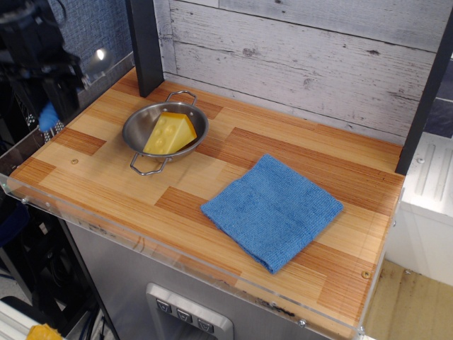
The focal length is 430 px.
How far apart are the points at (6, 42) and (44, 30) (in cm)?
3.4
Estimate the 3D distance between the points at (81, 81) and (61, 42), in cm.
5.2
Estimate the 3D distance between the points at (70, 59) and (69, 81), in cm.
2.2
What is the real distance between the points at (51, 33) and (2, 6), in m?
0.05
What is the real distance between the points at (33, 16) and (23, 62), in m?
0.04
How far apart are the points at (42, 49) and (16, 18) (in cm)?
3.9
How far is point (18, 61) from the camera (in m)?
0.40
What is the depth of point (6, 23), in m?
0.36
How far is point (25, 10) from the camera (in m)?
0.37
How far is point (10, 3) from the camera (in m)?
0.36
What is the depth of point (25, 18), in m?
0.36
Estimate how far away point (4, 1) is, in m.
0.35
